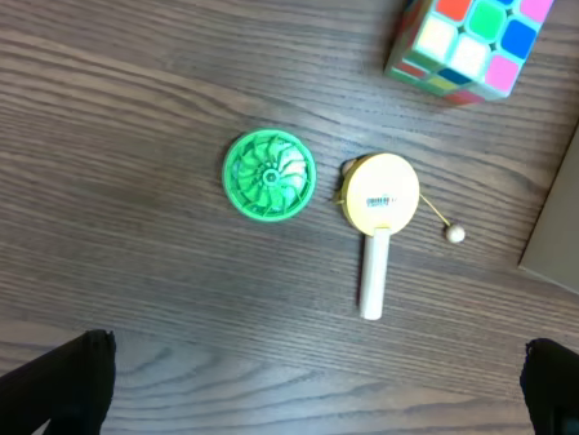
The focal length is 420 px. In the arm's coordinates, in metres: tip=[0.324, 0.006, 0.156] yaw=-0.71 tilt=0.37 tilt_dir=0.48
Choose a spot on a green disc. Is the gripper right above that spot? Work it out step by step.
Green disc: at (270, 171)
Going straight down, the gripper lands at: (282, 228)
Offset right in the image ≈ -0.007 m
Offset up in the image ≈ 0.036 m
Image right, in the arm's axes = (cos(yaw), sin(yaw)) = (cos(-0.71), sin(-0.71)) = (0.758, -0.652)
Image up, in the arm's axes = (-sin(yaw), cos(yaw)) = (0.652, 0.758)
Move = offset right · image right + offset up · image up = -0.007 · (0.758, -0.652) + 0.036 · (0.652, 0.758) = (0.018, 0.032) m
Goal = tip + move = (0.324, 0.006) + (0.018, 0.032) = (0.342, 0.038) m
Length of the move = √(0.018² + 0.032²) = 0.037 m
Lined up (within 0.02 m)? 0.037 ≥ 0.02, so no
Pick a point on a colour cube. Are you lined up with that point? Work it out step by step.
Colour cube: at (476, 13)
Going straight down, the gripper lands at: (282, 228)
Offset right in the image ≈ 0.092 m
Offset up in the image ≈ 0.114 m
Image right, in the arm's axes = (cos(yaw), sin(yaw)) = (cos(-0.71), sin(-0.71)) = (0.758, -0.652)
Image up, in the arm's axes = (-sin(yaw), cos(yaw)) = (0.652, 0.758)
Move = offset right · image right + offset up · image up = 0.092 · (0.758, -0.652) + 0.114 · (0.652, 0.758) = (0.144, 0.026) m
Goal = tip + move = (0.324, 0.006) + (0.144, 0.026) = (0.468, 0.032) m
Length of the move = √(0.144² + 0.026²) = 0.146 m
Lined up (within 0.02 m)? 0.146 ≥ 0.02, so no
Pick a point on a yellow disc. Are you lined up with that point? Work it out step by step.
Yellow disc: at (381, 185)
Going straight down, the gripper lands at: (282, 228)
Offset right in the image ≈ 0.057 m
Offset up in the image ≈ 0.028 m
Image right, in the arm's axes = (cos(yaw), sin(yaw)) = (cos(-0.71), sin(-0.71)) = (0.758, -0.652)
Image up, in the arm's axes = (-sin(yaw), cos(yaw)) = (0.652, 0.758)
Move = offset right · image right + offset up · image up = 0.057 · (0.758, -0.652) + 0.028 · (0.652, 0.758) = (0.061, -0.016) m
Goal = tip + move = (0.324, 0.006) + (0.061, -0.016) = (0.385, -0.010) m
Length of the move = √(0.061² + (-0.016)²) = 0.063 m
Lined up (within 0.02 m)? 0.063 ≥ 0.02, so no
